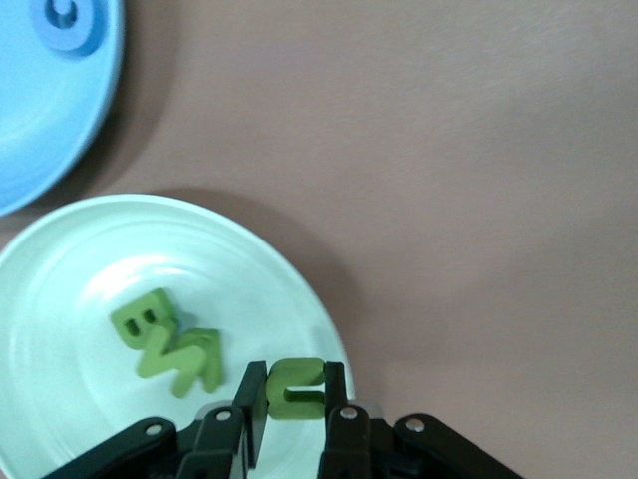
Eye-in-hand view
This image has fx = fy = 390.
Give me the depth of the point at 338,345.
Approx. 16.6 centimetres.
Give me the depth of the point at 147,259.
Approx. 19.8 centimetres.
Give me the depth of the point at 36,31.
Approx. 18.0 centimetres.
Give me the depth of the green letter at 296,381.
Approx. 14.7 centimetres.
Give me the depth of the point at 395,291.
Approx. 19.0 centimetres.
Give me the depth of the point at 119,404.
Approx. 21.8 centimetres.
